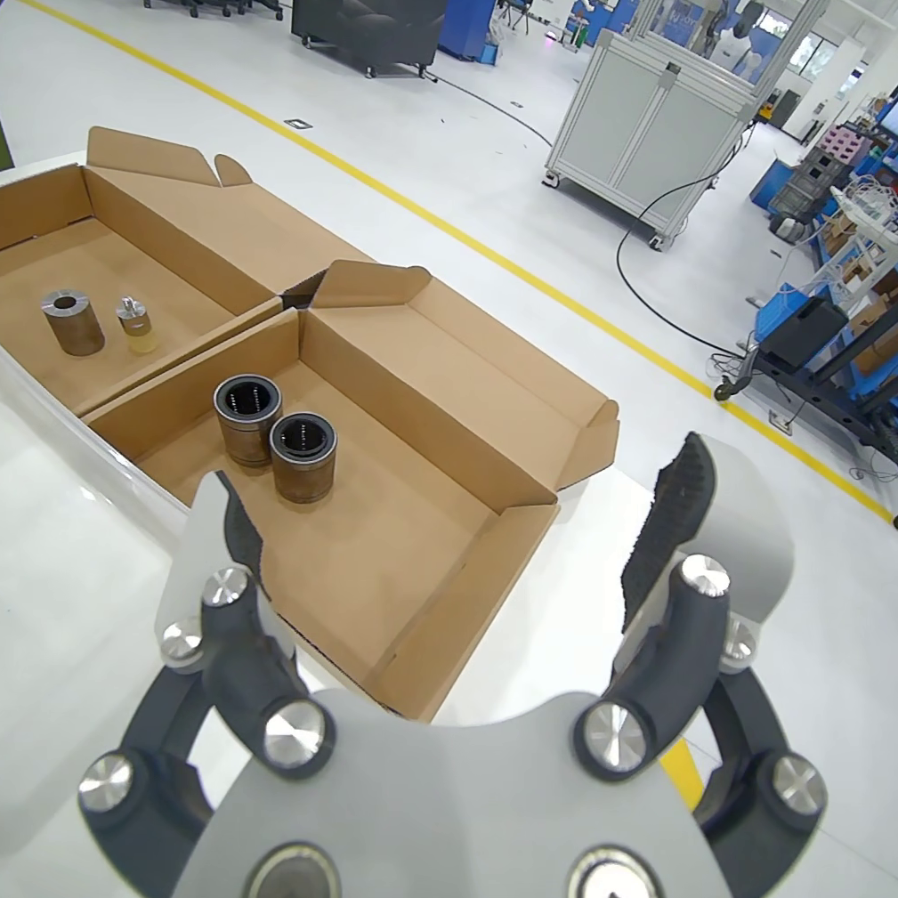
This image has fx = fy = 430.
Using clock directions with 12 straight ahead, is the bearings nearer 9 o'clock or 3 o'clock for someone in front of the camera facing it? 3 o'clock
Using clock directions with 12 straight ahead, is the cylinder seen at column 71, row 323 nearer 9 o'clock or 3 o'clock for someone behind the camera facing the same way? 9 o'clock
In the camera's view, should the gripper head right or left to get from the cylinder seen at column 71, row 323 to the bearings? right
